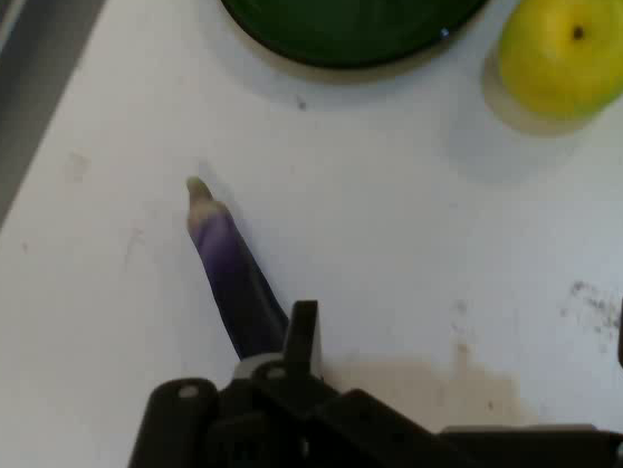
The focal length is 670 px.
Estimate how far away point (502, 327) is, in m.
0.42
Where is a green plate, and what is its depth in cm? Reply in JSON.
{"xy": [339, 0], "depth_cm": 49.3}
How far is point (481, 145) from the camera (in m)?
0.45
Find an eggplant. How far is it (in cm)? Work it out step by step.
Position in the image: (254, 317)
Edge pixels: (208, 276), (252, 257)
Size in the image = sqrt((252 - 208)^2 + (276 - 257)^2) = 48 px
Real size ≈ 3.0 cm
Depth = focal length * real size / size in the image = 670 * 3.0 / 48 = 41.9 cm
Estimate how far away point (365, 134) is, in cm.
47.1
